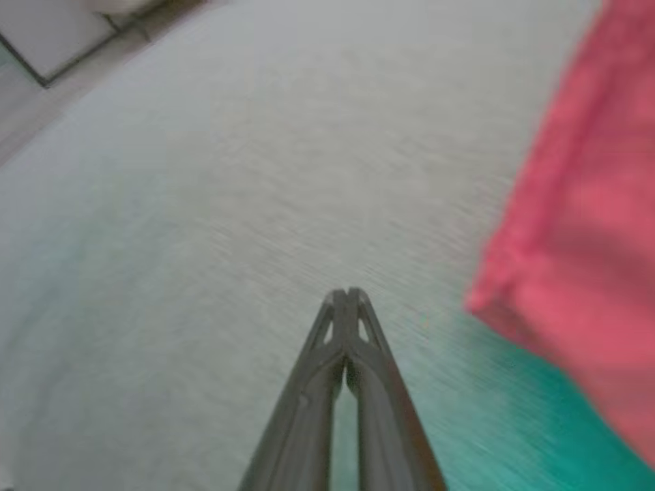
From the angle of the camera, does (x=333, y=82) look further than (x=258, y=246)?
Yes

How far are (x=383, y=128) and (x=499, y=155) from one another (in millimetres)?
72

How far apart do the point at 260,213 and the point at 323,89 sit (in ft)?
0.40

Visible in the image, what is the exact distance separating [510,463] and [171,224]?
21.9 cm

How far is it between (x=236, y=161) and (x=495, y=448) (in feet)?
0.72

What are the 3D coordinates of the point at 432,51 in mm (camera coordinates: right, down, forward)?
(76, -140, 249)

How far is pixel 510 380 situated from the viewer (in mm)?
107

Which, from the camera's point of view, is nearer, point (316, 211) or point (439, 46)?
point (316, 211)

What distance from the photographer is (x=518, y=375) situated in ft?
0.35

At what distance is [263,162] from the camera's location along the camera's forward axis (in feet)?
0.75

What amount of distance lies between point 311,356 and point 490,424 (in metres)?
0.07

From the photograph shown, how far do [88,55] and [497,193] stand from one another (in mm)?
2440

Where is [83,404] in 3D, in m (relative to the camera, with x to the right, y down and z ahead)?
(-0.123, 0.080, 0.165)

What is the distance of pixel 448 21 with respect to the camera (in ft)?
0.88

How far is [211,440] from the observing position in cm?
13.2

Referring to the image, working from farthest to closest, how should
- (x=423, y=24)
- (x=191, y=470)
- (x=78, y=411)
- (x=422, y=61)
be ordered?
(x=423, y=24) > (x=422, y=61) > (x=78, y=411) > (x=191, y=470)

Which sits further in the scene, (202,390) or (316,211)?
(316,211)

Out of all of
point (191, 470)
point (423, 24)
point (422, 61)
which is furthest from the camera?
point (423, 24)

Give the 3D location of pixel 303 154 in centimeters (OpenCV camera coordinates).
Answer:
(-1.5, -5.8, 22.1)

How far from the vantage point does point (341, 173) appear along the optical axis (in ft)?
0.65

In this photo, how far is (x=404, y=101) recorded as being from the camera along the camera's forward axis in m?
0.22

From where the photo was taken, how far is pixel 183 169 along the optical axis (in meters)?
0.26

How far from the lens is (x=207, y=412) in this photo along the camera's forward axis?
14.0 centimetres
